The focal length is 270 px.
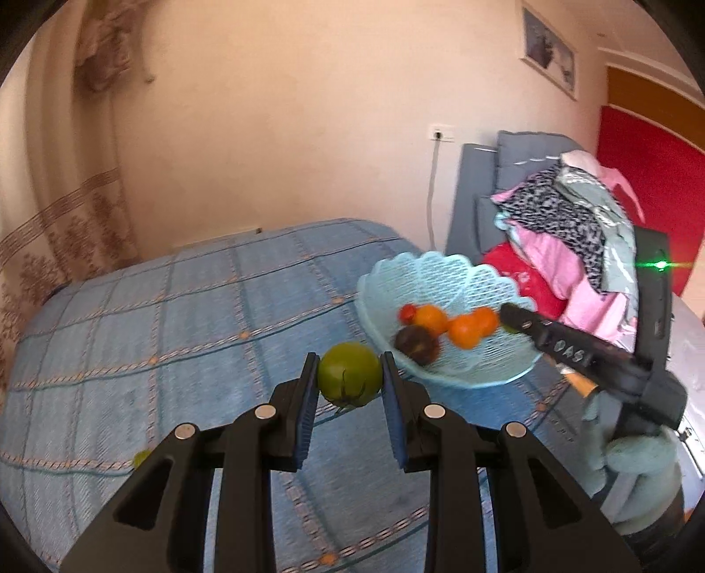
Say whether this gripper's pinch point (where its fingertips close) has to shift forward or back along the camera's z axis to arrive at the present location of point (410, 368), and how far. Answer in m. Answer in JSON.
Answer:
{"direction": "forward", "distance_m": 0.079}

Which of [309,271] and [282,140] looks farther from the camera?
[282,140]

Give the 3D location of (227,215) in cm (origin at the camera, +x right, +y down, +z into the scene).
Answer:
(-52.0, -32.3, 104.3)

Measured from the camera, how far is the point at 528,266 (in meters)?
1.16

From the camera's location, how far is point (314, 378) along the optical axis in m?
0.10

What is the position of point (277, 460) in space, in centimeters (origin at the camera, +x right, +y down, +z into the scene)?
(-1.9, 4.5, 6.0)

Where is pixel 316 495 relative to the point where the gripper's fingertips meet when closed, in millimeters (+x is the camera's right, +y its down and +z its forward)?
(-26, 128, 40)

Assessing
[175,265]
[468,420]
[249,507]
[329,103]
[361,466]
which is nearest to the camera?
[249,507]

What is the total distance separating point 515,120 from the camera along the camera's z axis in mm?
1302

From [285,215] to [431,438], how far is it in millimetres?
1195

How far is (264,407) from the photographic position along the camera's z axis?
75 millimetres

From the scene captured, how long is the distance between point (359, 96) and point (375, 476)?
1.27 meters

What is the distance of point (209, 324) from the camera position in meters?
0.32

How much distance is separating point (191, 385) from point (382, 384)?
0.23m

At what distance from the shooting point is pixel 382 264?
1.091 ft

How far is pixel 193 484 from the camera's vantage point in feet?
0.15

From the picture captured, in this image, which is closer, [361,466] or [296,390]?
[296,390]

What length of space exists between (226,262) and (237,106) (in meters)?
0.79

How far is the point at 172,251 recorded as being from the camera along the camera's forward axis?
1011 millimetres

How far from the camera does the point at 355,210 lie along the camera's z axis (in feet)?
4.22

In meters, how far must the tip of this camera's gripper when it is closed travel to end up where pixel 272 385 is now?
0.16

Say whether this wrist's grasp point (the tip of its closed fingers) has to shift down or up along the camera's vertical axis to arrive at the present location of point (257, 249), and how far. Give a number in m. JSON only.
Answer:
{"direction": "up", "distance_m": 0.113}

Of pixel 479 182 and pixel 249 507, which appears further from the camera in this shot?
pixel 479 182

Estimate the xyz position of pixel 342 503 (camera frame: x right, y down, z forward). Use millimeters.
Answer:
(-6, 167, 166)

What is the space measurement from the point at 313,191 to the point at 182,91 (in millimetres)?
746

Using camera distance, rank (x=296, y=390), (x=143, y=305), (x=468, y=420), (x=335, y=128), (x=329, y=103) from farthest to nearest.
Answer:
(x=335, y=128) → (x=329, y=103) → (x=143, y=305) → (x=468, y=420) → (x=296, y=390)

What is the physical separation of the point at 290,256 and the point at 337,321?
179 mm
